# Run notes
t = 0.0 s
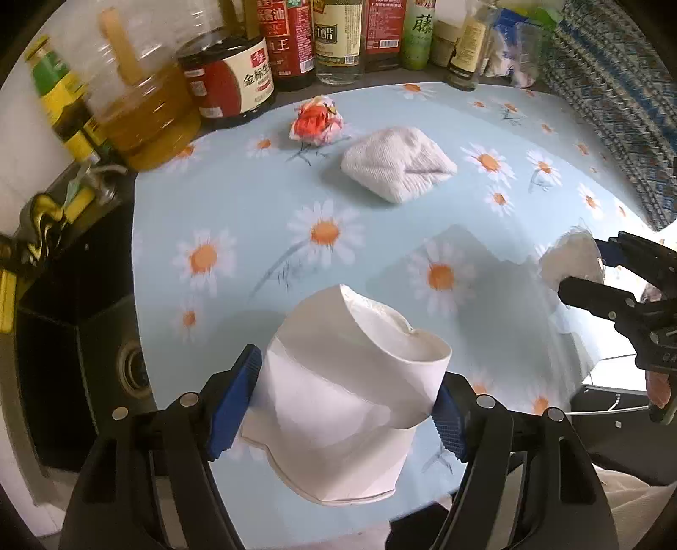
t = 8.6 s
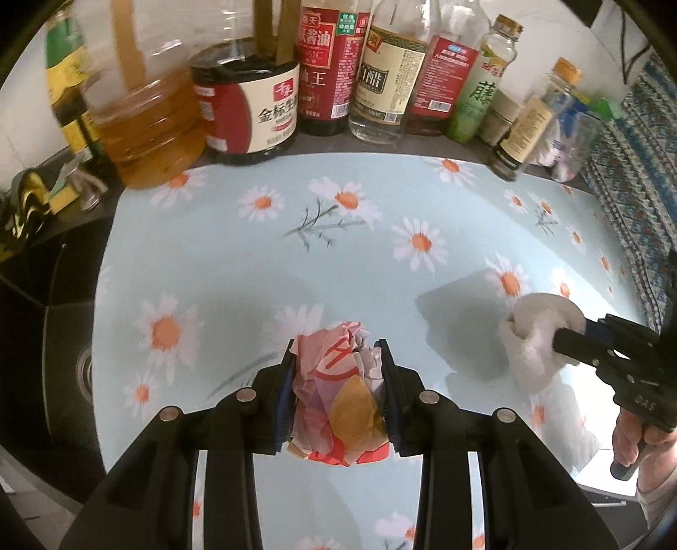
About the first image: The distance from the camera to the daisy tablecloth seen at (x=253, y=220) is 21 cm.
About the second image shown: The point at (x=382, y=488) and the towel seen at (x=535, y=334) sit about 15 cm from each other.
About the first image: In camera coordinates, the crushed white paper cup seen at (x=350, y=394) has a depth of 9 cm.
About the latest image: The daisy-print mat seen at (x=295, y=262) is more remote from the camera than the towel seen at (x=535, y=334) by 6 cm.
